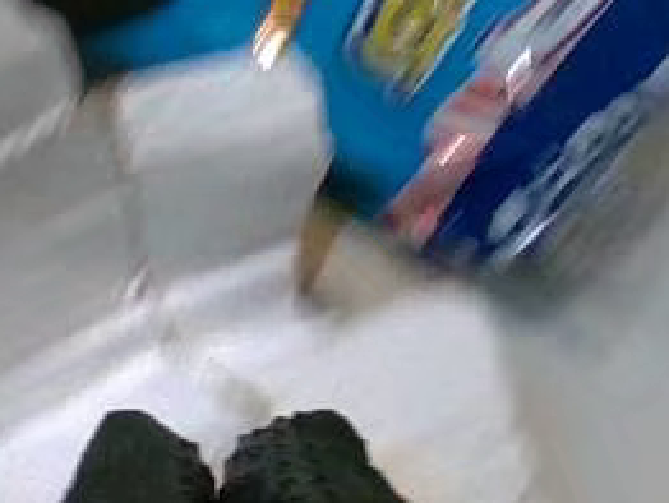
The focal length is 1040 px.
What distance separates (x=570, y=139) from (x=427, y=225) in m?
0.024

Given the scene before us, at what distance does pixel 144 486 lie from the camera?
0.268ft

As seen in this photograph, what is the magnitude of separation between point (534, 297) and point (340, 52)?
0.160 feet

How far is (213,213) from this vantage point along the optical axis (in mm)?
128

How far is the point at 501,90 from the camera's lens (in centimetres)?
16.6

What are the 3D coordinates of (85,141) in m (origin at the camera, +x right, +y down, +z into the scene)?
(-0.028, -0.012, 0.115)

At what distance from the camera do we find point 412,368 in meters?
0.126

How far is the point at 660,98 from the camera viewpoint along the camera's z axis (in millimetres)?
172

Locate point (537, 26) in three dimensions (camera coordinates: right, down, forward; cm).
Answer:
(3.0, -3.4, 17.1)

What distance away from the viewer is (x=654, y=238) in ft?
0.569

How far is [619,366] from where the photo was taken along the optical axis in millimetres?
150

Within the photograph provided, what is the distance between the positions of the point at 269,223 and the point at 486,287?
0.043 metres

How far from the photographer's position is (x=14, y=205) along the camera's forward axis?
112mm

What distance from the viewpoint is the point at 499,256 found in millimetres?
157

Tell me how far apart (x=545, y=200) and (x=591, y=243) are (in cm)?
1.8

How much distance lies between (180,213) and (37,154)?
21mm

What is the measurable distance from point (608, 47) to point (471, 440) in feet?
0.251

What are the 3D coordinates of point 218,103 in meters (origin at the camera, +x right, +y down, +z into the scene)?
(-0.014, -0.017, 0.125)
